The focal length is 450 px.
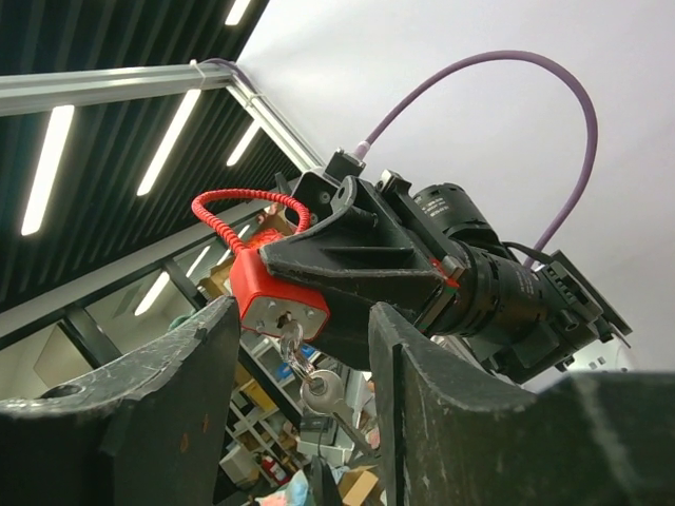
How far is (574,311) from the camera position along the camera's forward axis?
0.31 metres

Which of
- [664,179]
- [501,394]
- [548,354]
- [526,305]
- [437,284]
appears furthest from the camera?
[664,179]

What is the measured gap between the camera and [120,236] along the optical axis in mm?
4254

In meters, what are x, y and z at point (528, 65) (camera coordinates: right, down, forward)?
(0.246, -0.242, 0.588)

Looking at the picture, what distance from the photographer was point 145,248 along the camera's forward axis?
4745 mm

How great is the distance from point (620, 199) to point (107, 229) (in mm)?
4166

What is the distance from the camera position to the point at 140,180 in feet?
12.23

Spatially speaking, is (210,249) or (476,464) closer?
(476,464)

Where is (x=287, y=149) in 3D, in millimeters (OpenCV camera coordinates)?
(-87, -180, 780)

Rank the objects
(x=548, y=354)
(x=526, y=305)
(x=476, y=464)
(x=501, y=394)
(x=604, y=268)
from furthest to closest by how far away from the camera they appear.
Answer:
1. (x=604, y=268)
2. (x=548, y=354)
3. (x=526, y=305)
4. (x=501, y=394)
5. (x=476, y=464)

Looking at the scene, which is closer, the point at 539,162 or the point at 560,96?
the point at 560,96

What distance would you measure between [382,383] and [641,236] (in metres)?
0.63

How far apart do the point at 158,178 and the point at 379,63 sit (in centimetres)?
359.9

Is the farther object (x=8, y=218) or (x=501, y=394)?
(x=8, y=218)

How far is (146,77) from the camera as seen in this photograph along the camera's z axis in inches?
25.41

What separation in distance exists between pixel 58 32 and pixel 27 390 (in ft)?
12.25

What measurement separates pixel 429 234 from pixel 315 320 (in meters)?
0.09

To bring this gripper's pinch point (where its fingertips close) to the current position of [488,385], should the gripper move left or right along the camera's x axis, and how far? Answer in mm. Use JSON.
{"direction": "right", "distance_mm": 36}

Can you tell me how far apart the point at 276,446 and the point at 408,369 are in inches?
237.00

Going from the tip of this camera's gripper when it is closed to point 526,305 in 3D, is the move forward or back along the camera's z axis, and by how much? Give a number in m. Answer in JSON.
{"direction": "forward", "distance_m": 0.135}

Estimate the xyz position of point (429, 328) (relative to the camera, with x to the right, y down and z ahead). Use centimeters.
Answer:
(4.4, 3.6, 21.9)

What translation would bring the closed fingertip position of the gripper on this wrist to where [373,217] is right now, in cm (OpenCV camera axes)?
(3.0, -3.6, 9.1)

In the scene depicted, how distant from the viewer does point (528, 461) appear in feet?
0.12

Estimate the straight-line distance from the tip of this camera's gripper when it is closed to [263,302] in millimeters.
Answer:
23

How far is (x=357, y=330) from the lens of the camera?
198mm

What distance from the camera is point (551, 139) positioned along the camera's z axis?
1.995 ft

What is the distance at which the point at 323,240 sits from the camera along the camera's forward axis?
0.678 feet
